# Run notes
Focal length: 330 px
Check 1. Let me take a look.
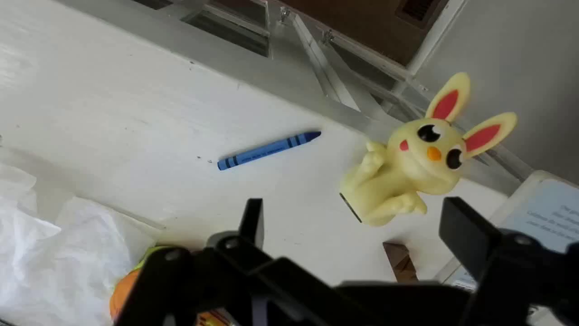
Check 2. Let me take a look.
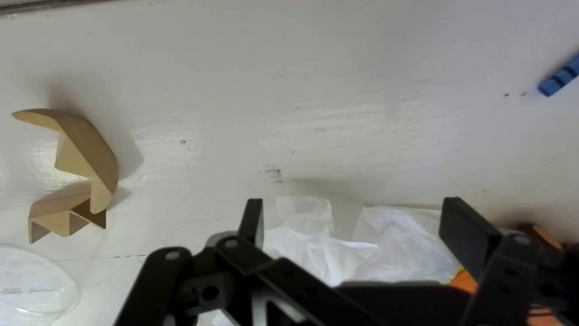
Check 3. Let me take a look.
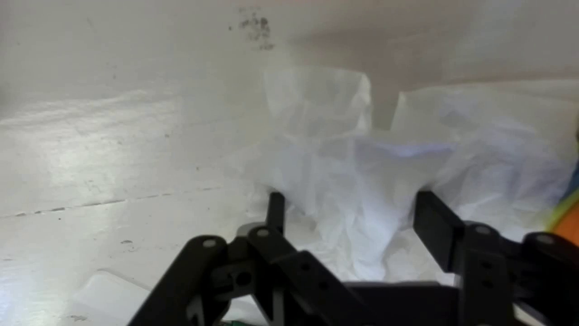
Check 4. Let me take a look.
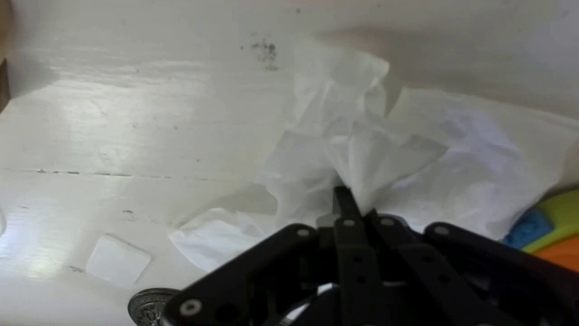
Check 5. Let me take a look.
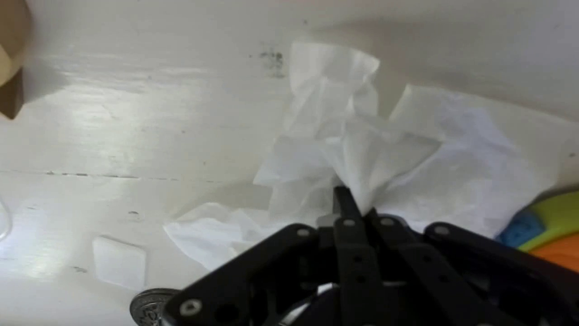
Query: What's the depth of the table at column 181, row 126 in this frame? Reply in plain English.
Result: The camera is 6.7 inches from the table at column 181, row 126.
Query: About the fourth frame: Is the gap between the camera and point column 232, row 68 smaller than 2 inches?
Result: no
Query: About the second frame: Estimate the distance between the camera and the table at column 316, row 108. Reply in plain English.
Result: I'd estimate 7.8 inches.
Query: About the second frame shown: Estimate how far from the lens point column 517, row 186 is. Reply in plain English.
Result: I'd say 8.7 inches.
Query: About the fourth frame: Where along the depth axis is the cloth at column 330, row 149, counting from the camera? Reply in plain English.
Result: It's about 6.0 inches away.
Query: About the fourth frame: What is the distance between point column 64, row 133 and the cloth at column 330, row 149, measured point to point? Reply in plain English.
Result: 5.6 inches
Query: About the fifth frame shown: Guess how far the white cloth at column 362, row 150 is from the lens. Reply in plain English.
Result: Approximately 5.9 inches.
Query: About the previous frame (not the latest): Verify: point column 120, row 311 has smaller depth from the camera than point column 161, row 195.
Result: no
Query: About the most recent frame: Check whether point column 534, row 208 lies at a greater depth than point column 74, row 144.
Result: no
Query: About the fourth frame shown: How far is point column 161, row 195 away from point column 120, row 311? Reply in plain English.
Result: That's roughly 6.8 inches.
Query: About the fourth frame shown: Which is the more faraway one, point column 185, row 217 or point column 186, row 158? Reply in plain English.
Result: I think point column 185, row 217.
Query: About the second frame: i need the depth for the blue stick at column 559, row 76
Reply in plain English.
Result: Maybe 7.0 inches.
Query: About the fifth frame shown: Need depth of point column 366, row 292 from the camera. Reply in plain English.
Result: The depth is 3.2 inches.
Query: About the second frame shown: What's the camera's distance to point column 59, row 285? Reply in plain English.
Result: 11.8 inches or so.
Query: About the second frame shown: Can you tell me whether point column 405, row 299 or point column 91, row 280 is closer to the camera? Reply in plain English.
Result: Point column 405, row 299 is nearer the lens.
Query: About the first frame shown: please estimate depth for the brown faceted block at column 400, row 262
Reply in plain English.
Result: The brown faceted block at column 400, row 262 sits about 13.1 inches away.
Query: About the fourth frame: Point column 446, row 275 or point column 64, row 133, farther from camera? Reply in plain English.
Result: Point column 64, row 133 is more distant.
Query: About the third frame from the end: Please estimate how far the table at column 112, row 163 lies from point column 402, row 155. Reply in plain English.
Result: That's roughly 5.2 inches.
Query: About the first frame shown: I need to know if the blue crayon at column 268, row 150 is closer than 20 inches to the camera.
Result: yes
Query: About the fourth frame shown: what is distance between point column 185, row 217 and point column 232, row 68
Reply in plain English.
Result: Around 4.2 inches, point to point.
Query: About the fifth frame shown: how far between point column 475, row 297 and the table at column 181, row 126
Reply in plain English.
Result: That's roughly 5.7 inches.
